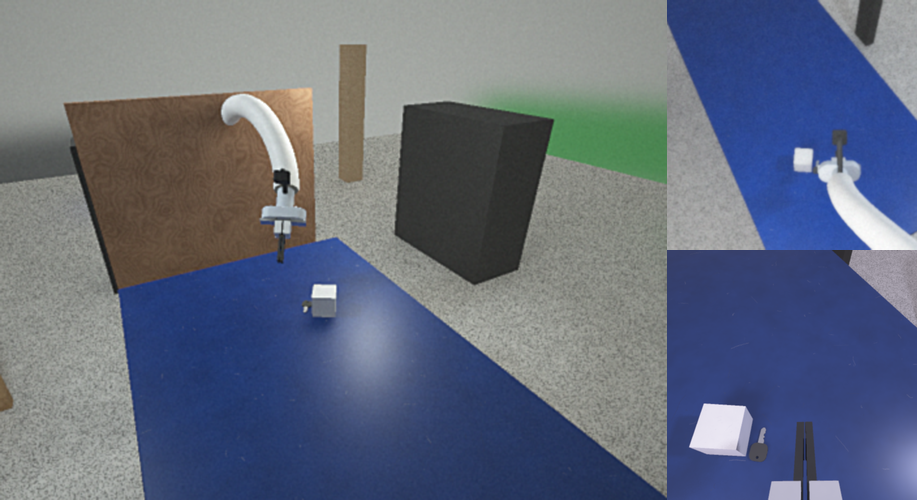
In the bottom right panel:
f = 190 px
Out of the key at <759, 448> and the cube at <723, 430>, which is closer in?
Answer: The cube
Tell me how far into the scene the spot at pixel <731, 487> sits, measured from the camera. Answer in inches. Round it.
Answer: ~10 inches
Give me the direct distance from the spot at pixel <914, 343> to the cube at <723, 430>. Answer in inches. Round it.
Answer: ~15 inches
For this image, determine the depth of the spot at pixel <854, 252>. Answer in inches. Round it.
Answer: ~78 inches
How far does the camera sit from the spot at pixel <719, 336>, in inches? Round it.
Answer: ~15 inches
